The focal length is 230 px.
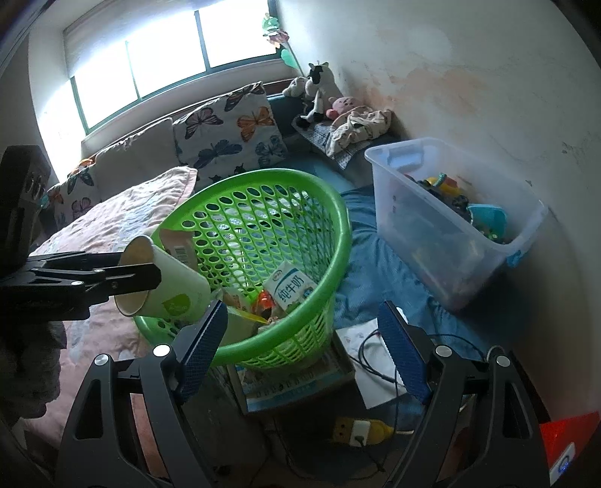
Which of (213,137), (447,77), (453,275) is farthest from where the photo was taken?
(213,137)

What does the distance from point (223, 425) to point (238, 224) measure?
0.316 m

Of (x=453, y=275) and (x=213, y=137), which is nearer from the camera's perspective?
(x=453, y=275)

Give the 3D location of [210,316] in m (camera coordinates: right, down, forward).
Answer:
(-0.042, 0.034, 0.096)

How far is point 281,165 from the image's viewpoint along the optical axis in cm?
117.3

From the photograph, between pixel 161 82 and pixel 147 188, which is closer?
pixel 147 188

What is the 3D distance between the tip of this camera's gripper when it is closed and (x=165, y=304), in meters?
0.111

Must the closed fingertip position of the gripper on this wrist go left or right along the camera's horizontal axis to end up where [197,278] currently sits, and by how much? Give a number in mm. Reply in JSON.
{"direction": "left", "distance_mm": 94}

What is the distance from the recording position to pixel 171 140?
3.302 feet

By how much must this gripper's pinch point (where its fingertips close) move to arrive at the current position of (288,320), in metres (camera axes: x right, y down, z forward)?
(-0.010, 0.017, 0.025)

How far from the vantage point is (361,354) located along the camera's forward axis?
0.424 metres

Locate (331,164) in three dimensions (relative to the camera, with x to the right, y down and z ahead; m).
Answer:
(0.137, -0.358, 1.025)

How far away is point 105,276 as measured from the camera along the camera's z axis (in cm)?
10.3

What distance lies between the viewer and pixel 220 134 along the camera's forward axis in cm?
105.4

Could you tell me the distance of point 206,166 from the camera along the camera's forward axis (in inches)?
42.94

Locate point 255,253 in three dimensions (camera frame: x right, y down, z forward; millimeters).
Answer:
(-83, 19, 408)

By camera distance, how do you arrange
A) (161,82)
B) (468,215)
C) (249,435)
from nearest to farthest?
(249,435) → (468,215) → (161,82)

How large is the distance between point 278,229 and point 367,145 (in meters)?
0.614

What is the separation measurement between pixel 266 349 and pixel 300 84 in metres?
1.365

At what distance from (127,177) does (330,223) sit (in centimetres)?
128.3

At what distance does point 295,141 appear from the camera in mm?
1283

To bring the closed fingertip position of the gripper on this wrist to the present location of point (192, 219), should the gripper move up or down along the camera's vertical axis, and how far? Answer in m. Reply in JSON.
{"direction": "up", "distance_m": 0.072}

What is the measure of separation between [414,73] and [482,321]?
0.788 m

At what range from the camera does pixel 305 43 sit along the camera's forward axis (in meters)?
1.127

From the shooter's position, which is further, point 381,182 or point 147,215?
point 381,182

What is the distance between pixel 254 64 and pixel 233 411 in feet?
7.055

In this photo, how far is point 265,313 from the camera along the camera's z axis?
0.362 meters
